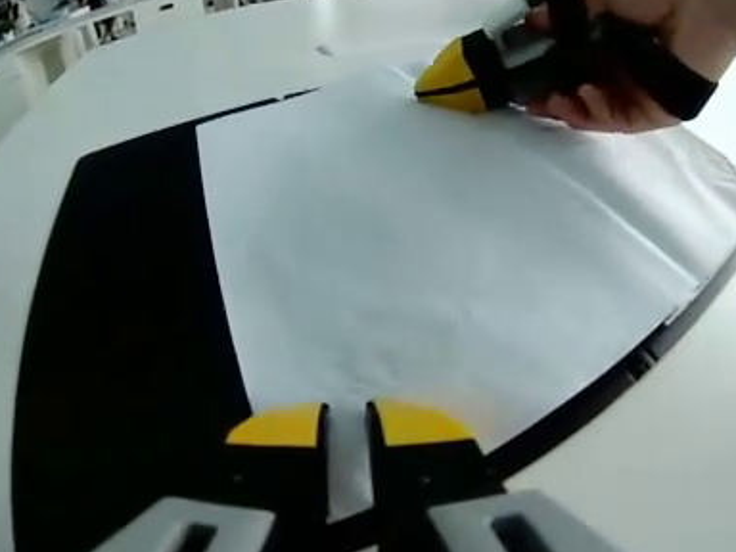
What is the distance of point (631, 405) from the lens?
121mm

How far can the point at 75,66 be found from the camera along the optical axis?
0.57m

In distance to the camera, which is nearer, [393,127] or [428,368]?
[428,368]

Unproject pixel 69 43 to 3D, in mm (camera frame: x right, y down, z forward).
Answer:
(-2240, -1659, 2025)

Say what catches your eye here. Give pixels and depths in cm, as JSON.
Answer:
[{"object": "blank page", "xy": [459, 236], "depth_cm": 18.0}]

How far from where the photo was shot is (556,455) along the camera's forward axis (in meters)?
0.11

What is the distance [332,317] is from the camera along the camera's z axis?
155mm

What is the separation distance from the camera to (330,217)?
196mm

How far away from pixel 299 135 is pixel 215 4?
14.610ft

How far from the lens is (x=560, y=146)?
22.3 cm

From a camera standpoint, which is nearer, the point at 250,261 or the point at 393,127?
the point at 250,261

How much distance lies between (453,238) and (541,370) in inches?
2.91

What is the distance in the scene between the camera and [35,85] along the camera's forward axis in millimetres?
1621

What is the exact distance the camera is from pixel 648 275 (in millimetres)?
152

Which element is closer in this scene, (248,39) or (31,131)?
(31,131)

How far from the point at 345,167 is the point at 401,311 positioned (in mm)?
107

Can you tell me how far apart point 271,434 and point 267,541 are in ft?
0.13

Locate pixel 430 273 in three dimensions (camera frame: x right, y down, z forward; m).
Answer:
(0.026, -0.001, 0.167)
